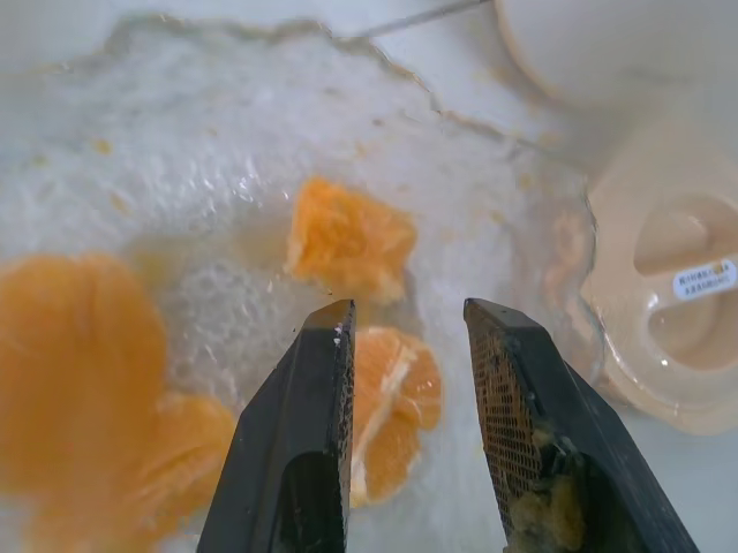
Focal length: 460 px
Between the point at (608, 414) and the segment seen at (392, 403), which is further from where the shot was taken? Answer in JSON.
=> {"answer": "segment seen at (392, 403)"}
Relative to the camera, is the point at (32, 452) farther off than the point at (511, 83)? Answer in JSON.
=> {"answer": false}
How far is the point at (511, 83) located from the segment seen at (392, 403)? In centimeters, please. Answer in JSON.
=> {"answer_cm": 16}
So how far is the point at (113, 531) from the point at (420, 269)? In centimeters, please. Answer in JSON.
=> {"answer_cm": 13}
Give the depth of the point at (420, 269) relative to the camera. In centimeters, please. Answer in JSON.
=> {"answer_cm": 19}
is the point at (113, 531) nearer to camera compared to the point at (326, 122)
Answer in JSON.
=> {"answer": true}
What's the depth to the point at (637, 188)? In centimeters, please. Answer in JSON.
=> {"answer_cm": 20}
